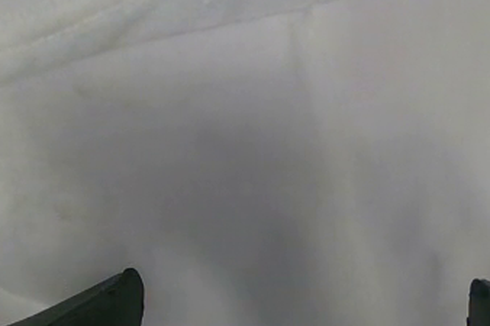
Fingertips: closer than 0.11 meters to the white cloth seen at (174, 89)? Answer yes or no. yes
